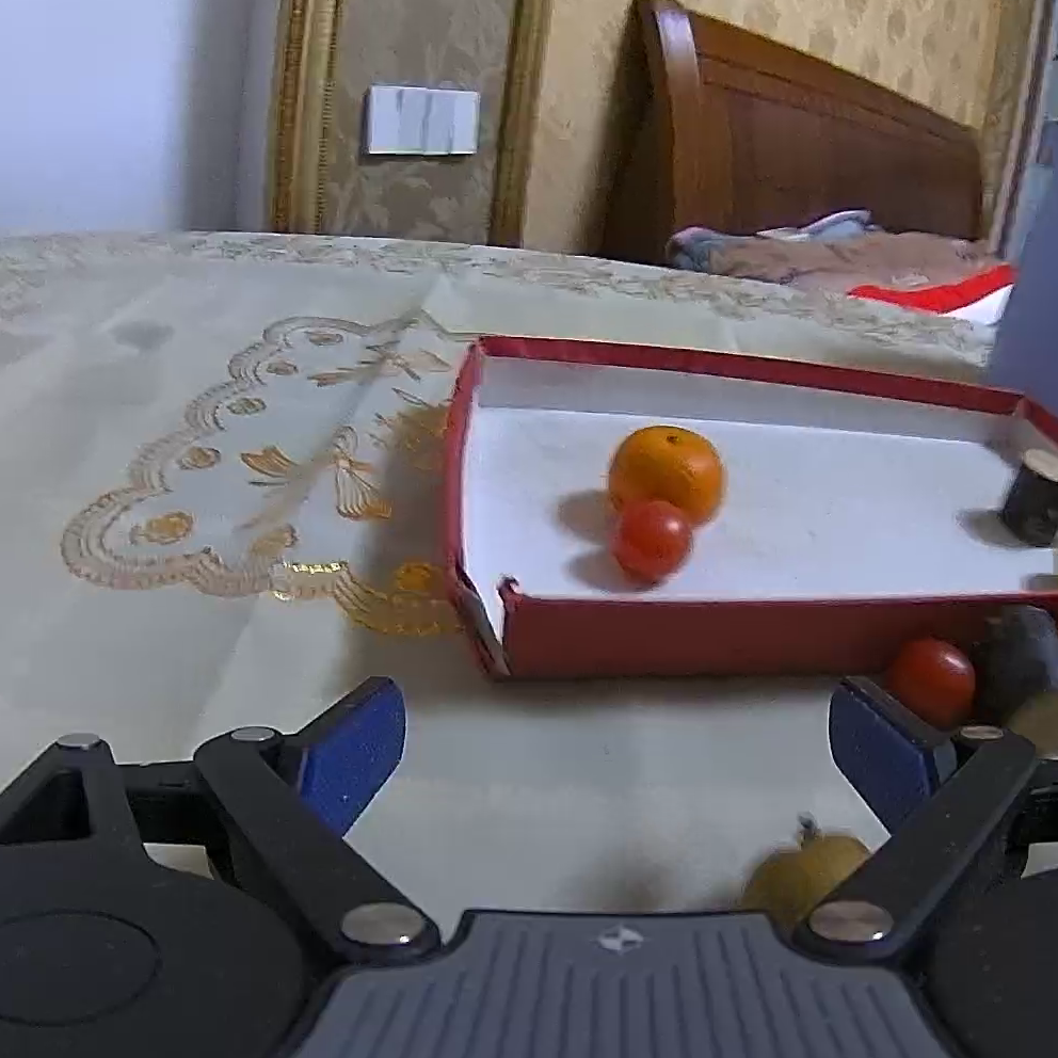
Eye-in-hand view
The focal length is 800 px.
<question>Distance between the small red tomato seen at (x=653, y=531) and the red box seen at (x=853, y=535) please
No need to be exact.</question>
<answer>roughly 10 centimeters</answer>
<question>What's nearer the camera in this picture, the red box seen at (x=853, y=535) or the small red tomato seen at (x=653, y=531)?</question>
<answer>the small red tomato</answer>
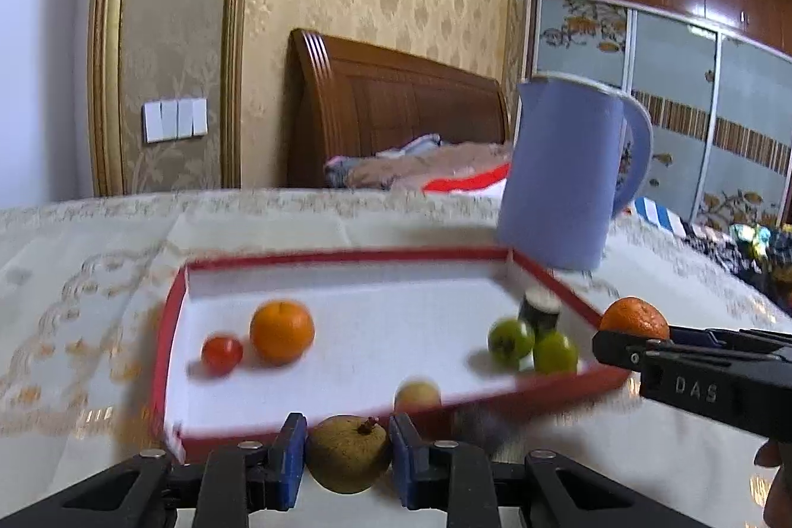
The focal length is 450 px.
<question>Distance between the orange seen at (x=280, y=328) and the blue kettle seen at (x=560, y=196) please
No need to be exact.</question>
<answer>roughly 37 centimeters</answer>
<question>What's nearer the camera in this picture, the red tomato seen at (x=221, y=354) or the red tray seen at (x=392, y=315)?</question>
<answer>the red tomato</answer>
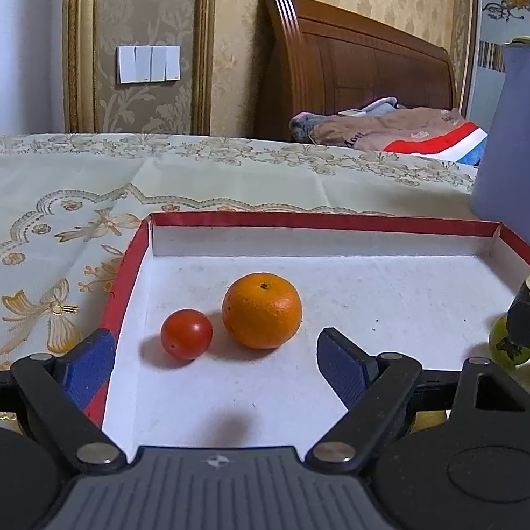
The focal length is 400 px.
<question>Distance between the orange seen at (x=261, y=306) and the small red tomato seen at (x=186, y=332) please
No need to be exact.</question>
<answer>roughly 4 centimeters</answer>
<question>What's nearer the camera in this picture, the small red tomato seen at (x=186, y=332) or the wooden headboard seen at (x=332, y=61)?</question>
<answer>the small red tomato</answer>
